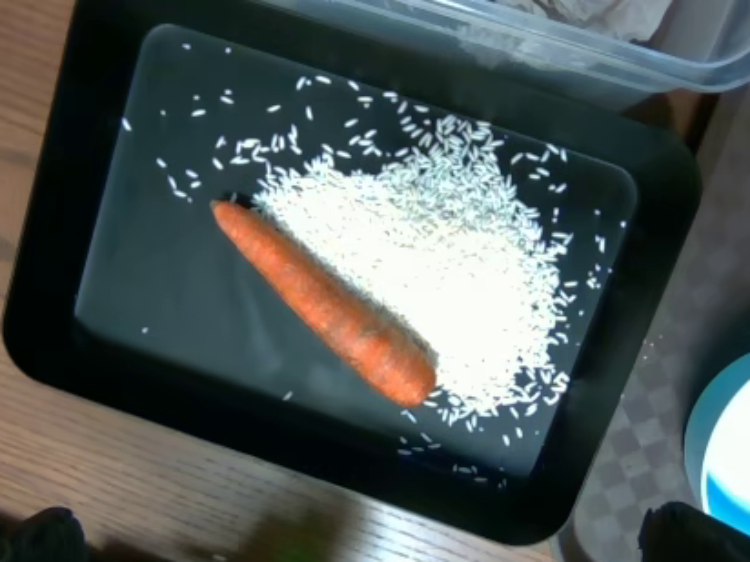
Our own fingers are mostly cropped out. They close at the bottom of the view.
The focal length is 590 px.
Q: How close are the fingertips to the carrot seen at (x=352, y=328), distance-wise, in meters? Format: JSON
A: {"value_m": 0.175}
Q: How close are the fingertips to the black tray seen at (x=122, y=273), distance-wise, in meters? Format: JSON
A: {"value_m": 0.243}
